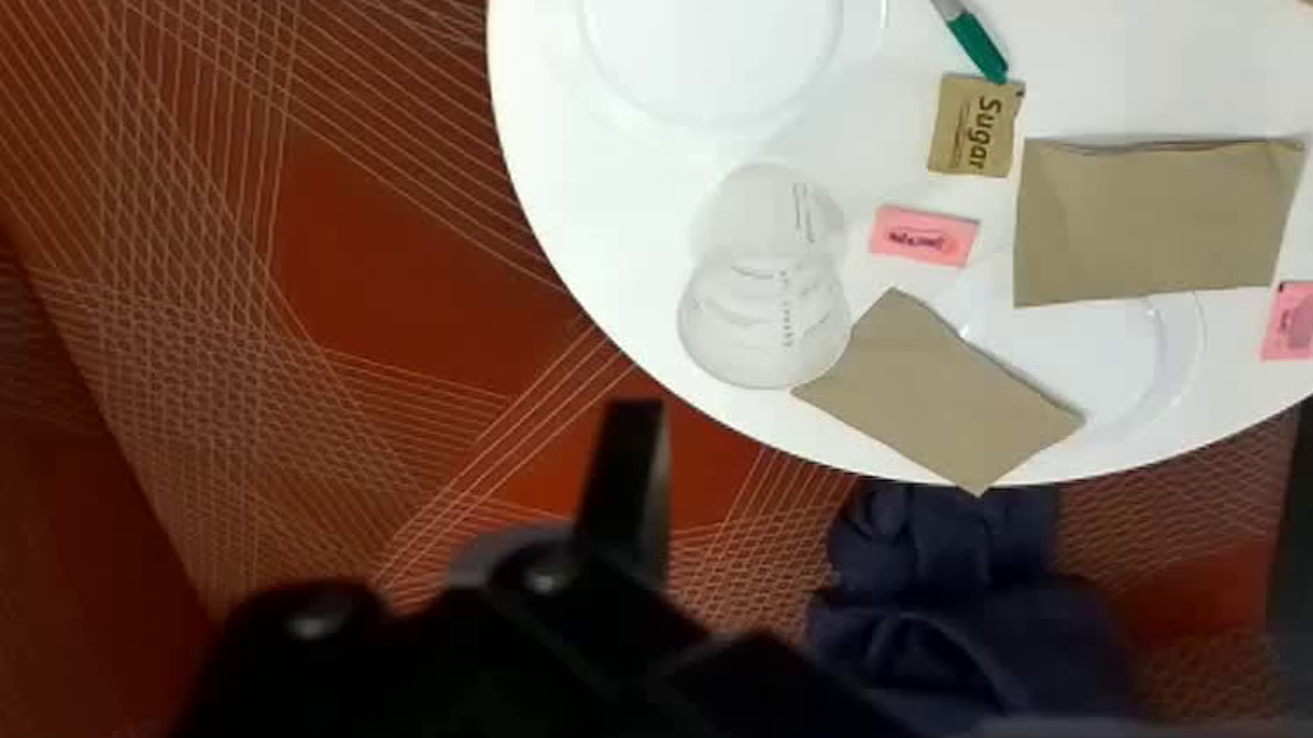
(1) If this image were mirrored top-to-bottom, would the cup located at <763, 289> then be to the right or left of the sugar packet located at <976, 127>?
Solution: Left.
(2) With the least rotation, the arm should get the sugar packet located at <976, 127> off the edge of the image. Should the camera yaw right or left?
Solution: Left.
